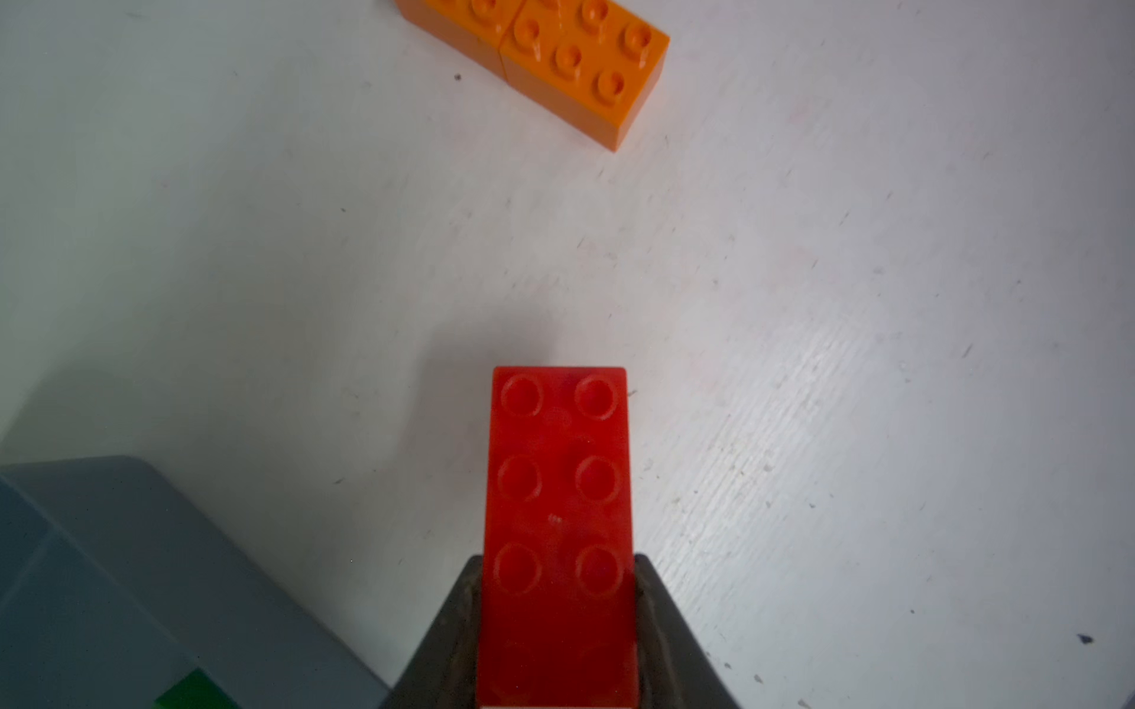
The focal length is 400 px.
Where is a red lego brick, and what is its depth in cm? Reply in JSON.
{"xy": [557, 656], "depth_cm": 7.7}
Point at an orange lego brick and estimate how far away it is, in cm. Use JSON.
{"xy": [581, 52], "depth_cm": 13.0}
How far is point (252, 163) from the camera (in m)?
0.160
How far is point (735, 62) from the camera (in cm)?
14.6
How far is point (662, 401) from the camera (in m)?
0.150
